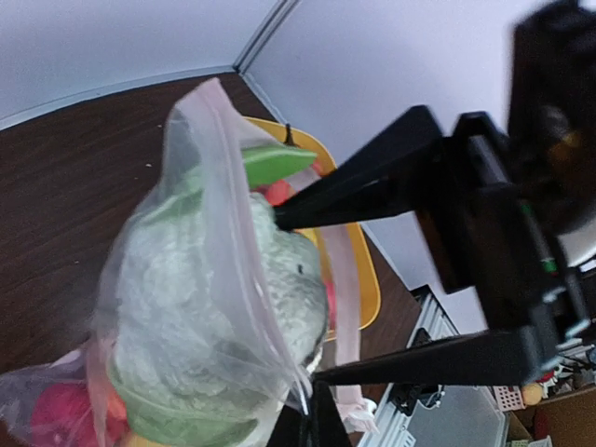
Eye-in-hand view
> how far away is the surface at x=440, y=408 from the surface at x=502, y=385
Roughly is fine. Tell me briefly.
Around 639 millimetres.
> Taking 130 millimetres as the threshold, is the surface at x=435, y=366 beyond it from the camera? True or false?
false
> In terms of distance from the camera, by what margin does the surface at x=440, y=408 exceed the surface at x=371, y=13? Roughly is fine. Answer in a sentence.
Depth difference is 75 millimetres.
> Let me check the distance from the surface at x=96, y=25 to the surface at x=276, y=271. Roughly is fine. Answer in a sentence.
That's roughly 470 millimetres.
